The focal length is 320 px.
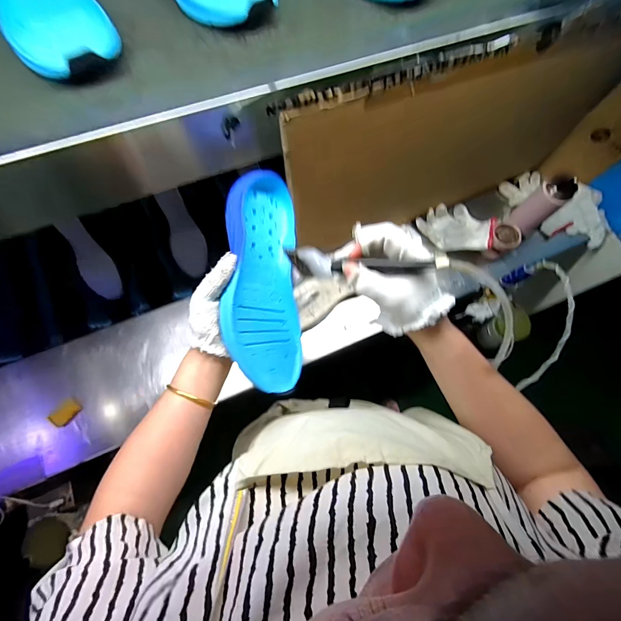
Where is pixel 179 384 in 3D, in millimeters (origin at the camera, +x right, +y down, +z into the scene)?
(-147, 84, 366)

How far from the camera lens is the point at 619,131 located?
668 millimetres

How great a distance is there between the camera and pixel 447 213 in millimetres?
793

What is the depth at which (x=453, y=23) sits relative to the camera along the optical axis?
0.388 m

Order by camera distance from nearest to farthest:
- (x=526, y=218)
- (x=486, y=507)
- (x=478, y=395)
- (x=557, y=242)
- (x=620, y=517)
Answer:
(x=486, y=507) → (x=620, y=517) → (x=478, y=395) → (x=526, y=218) → (x=557, y=242)

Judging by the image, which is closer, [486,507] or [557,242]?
[486,507]

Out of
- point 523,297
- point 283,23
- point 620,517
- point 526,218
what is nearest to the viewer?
point 620,517

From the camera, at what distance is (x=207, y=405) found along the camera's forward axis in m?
0.376

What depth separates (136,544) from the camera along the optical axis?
0.280m

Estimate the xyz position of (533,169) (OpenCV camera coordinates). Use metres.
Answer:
(0.589, -0.373, 0.827)

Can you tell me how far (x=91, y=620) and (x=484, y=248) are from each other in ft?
2.653

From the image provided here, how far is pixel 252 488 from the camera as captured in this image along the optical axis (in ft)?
0.801

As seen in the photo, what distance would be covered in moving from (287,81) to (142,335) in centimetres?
57.1

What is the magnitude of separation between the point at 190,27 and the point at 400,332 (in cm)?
42.6

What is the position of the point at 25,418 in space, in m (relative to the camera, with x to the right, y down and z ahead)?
(-0.568, 0.215, 0.656)

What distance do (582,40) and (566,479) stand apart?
610 millimetres

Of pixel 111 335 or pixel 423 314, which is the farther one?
pixel 111 335

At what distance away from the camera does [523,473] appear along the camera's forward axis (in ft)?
0.947

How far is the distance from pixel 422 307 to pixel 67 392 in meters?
0.722

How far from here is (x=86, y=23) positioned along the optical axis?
1.139 feet

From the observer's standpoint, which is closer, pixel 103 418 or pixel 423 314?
pixel 423 314

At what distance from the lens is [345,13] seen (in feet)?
1.303

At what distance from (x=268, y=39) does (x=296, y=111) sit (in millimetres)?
86
